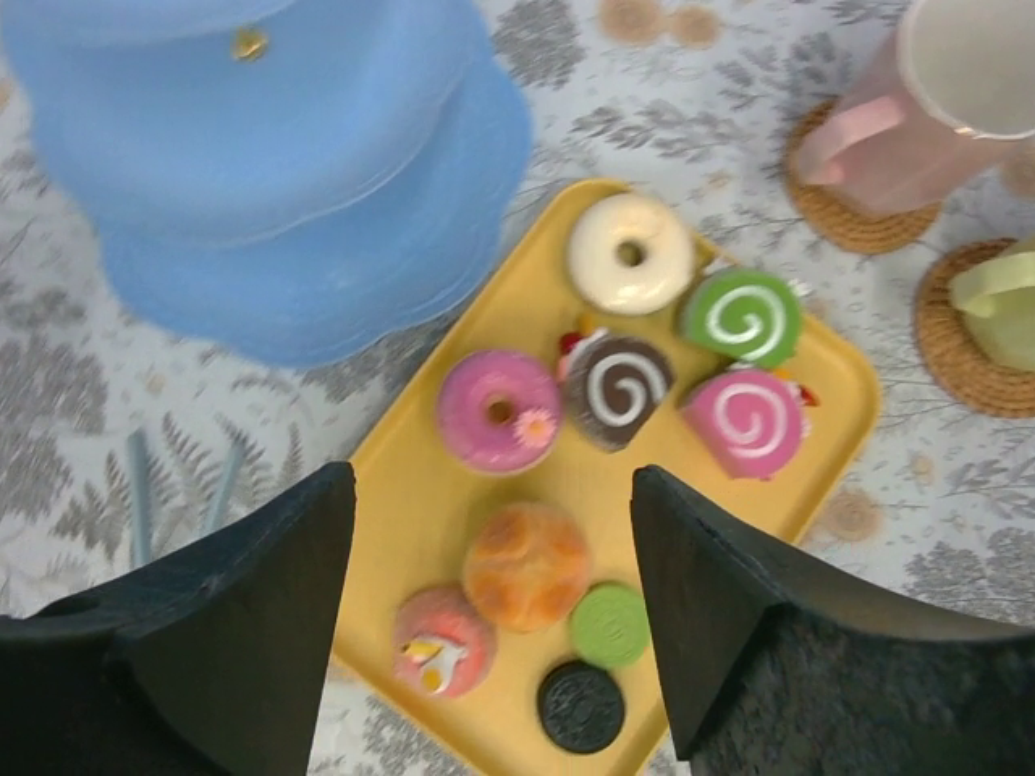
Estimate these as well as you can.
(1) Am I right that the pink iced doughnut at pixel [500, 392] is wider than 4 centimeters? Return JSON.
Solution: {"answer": true}
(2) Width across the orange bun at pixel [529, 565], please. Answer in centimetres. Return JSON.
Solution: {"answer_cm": 5.9}
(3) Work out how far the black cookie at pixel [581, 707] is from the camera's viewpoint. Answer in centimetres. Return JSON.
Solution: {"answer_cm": 36.2}
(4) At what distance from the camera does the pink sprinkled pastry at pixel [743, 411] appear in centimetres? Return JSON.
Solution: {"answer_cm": 36.3}
